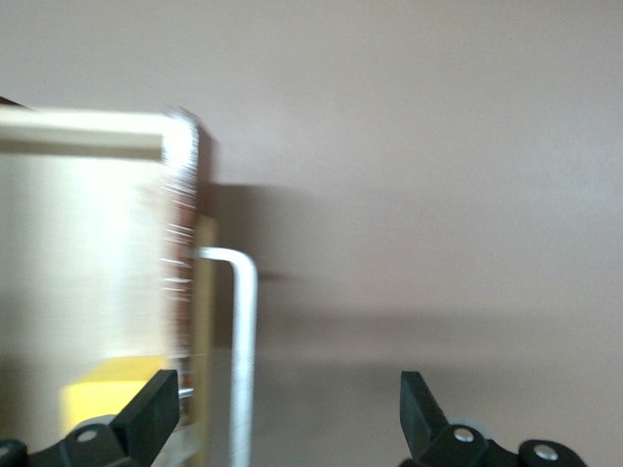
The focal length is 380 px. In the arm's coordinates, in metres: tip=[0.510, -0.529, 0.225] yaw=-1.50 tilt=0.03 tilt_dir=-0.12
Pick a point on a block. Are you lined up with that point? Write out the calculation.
Block: at (107, 393)
Going straight down, the gripper lands at: (304, 283)
Gap right in the picture ≈ -0.119 m
Gap up in the picture ≈ -0.036 m
Picture right, in the arm's axes = (cos(yaw), sin(yaw)) = (cos(-1.50), sin(-1.50)) = (0.071, -0.997)
Picture up, in the arm's axes = (-sin(yaw), cos(yaw)) = (0.997, 0.071)
Move = gap right × picture right + gap up × picture up = -0.119 × (0.071, -0.997) + (-0.036) × (0.997, 0.071) = (-0.044, 0.116) m
Goal = tip + move = (0.510, -0.529) + (-0.044, 0.116) = (0.466, -0.413) m
Distance to move = √((-0.044)² + 0.116²) = 0.124 m
Lined up (within 0.02 m)? 0.124 ≥ 0.02, so no
